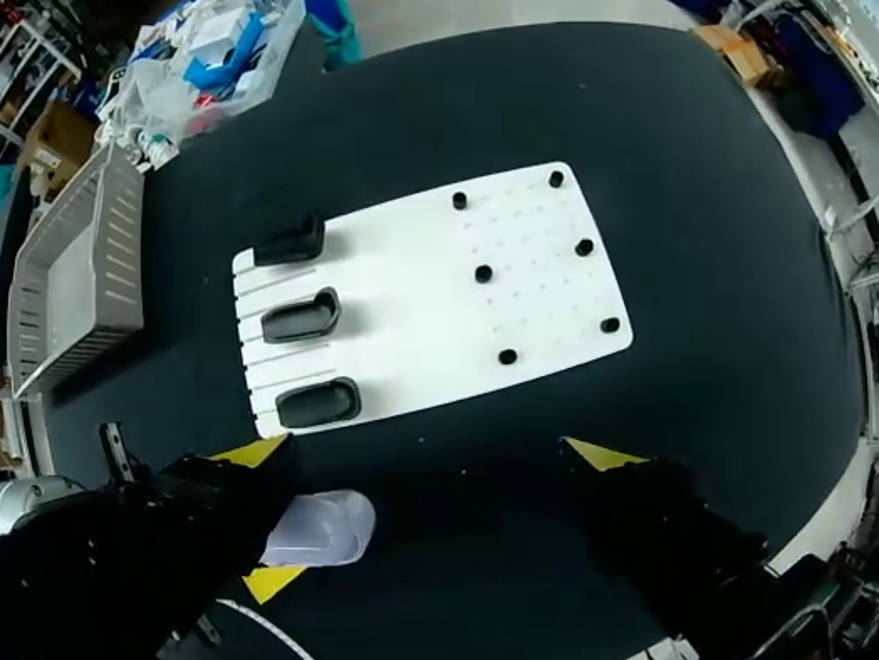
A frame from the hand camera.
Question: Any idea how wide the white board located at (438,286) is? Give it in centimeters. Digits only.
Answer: 16.0

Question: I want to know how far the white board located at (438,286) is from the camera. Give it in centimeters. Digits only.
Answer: 25.6

